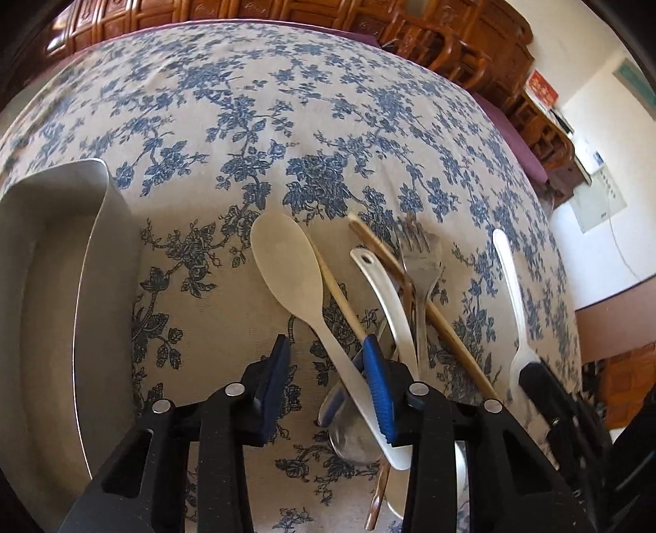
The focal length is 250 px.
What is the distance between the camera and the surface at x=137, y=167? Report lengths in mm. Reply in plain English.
Looking through the camera, the surface at x=137, y=167 is about 132 mm away.
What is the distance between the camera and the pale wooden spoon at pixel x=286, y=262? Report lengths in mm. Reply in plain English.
Looking through the camera, the pale wooden spoon at pixel x=286, y=262 is about 136 mm away.
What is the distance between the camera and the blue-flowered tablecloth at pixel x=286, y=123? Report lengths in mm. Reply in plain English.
Looking through the camera, the blue-flowered tablecloth at pixel x=286, y=123 is about 185 mm away.
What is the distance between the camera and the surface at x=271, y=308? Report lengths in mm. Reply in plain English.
Looking through the camera, the surface at x=271, y=308 is about 132 mm away.
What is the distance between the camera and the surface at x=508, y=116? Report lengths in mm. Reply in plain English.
Looking through the camera, the surface at x=508, y=116 is about 904 mm away.
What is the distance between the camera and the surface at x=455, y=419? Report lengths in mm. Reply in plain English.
Looking through the camera, the surface at x=455, y=419 is about 65 mm away.
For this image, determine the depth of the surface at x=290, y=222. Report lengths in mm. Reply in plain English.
The depth of the surface at x=290, y=222 is 143 mm.
